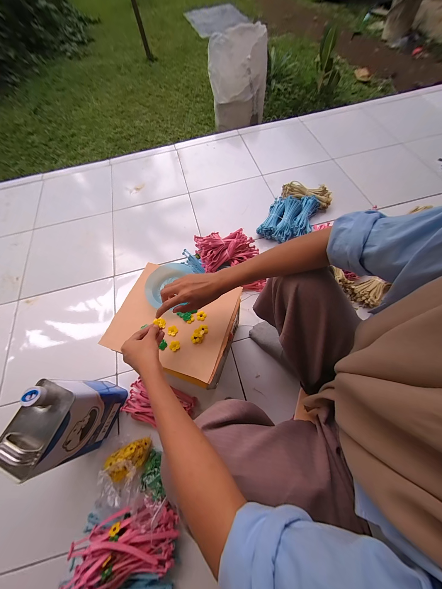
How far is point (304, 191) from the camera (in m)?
0.89
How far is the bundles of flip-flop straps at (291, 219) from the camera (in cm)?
86.3
